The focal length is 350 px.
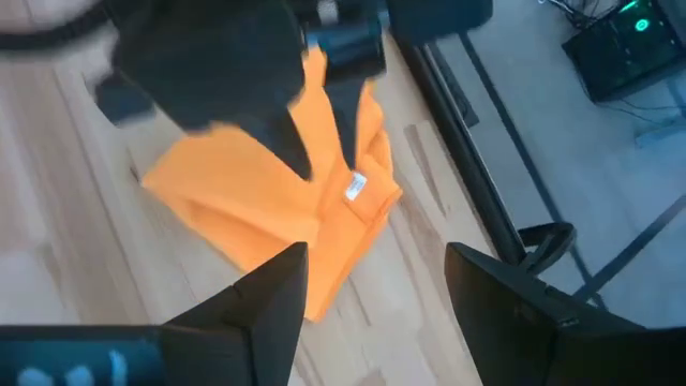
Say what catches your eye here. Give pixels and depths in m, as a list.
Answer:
- small white tag (356, 187): 0.302 m

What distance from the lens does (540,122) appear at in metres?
1.938

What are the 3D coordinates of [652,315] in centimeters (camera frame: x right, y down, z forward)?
(165.0, 65.3, 185.4)

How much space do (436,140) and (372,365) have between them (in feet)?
0.786

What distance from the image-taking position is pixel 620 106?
2.326 m

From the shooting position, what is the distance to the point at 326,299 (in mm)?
270

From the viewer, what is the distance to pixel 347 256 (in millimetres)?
284

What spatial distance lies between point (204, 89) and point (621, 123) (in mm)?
2946

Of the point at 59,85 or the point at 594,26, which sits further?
the point at 594,26

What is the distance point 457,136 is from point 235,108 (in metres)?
0.316

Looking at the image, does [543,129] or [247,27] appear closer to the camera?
[247,27]

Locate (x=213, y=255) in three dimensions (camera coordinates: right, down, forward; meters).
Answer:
(-0.099, 0.046, 0.261)

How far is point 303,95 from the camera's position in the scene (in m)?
0.307

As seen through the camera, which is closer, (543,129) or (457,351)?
(457,351)

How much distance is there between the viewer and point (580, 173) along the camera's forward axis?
1.960 m

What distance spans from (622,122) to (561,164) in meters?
0.855

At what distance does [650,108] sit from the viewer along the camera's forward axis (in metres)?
2.292

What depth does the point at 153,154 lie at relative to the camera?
0.860 ft
